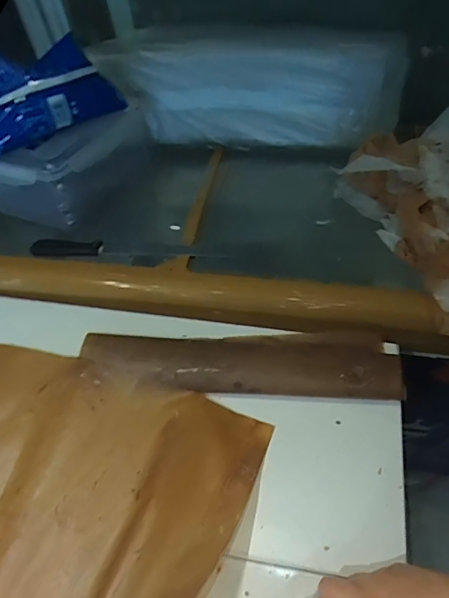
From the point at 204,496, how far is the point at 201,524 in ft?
0.10

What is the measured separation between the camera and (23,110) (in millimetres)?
665

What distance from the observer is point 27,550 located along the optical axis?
44.1 cm

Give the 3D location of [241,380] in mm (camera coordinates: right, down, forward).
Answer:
(21, 101, 526)

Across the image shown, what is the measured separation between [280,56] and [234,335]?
1.634 ft

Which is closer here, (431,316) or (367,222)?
(431,316)

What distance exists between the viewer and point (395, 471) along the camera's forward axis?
1.558 ft

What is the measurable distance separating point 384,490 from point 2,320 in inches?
22.53

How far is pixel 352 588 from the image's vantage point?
0.36m

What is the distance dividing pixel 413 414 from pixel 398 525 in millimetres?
395

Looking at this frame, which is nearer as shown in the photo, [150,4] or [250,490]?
[250,490]

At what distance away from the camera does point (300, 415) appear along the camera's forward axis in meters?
0.52

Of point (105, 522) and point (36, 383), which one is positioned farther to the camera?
point (36, 383)

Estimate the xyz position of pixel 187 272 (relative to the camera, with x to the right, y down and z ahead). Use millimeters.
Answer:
(-55, -38, 637)

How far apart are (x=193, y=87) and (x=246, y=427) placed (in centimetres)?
62.5

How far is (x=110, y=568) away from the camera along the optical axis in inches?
16.06

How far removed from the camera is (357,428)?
1.649 ft

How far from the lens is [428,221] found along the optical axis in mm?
598

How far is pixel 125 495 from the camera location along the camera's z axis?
473 mm

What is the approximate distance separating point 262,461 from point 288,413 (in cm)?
6.4

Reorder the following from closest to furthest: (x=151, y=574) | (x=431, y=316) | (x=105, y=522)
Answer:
1. (x=151, y=574)
2. (x=105, y=522)
3. (x=431, y=316)

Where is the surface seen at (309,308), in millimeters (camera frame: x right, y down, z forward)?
(119, 15, 607)

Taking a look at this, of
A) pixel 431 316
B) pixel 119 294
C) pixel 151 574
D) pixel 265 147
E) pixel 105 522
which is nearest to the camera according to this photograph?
pixel 151 574
